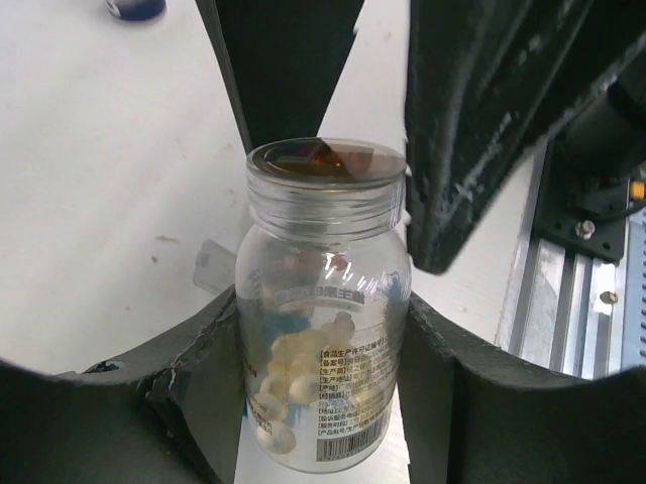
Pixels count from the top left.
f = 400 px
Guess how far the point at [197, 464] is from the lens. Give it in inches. Roughly 3.3 inches from the viewpoint.
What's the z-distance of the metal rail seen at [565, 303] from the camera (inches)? Close to 11.3 inches.
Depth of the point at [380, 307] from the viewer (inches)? It's about 3.9 inches away.
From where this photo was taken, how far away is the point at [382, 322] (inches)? About 4.0 inches from the camera.
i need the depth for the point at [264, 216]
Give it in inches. Approximately 3.5 inches.
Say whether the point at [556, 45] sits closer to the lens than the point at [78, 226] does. Yes
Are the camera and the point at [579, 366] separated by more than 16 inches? No
